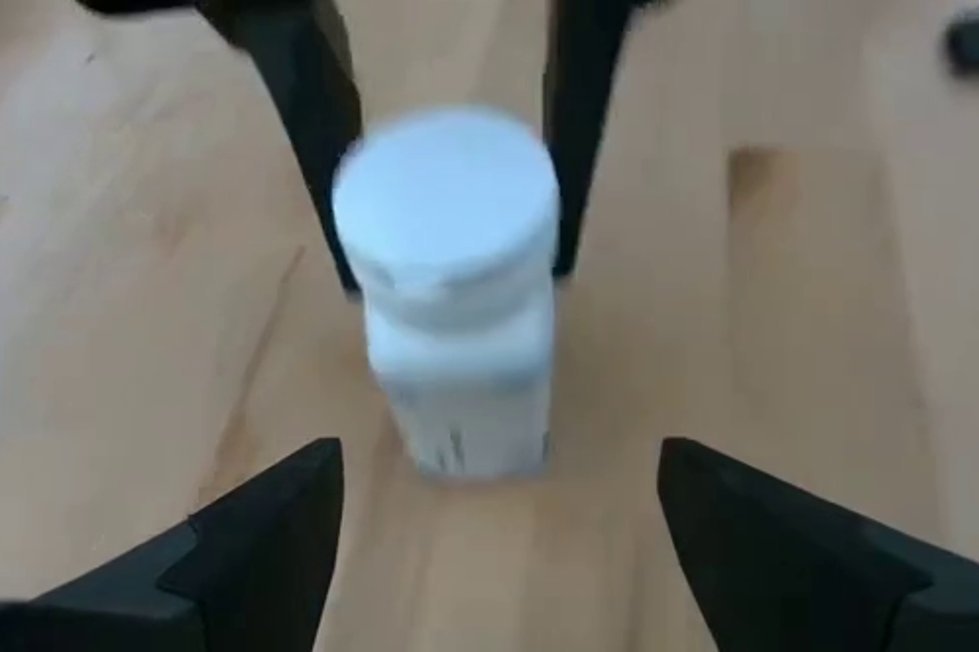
(1) Please tell me if, in the camera image, the end effector must shift up or down to be aimed at the bottle at (451, 295).
Solution: up
(2) Quick one: lateral offset from the jaws to the bottle at (451, 295)?
Solution: left by 0.008m
(3) Where along the depth axis is the bottle at (451, 295), counting from the camera?
Solution: 0.097m
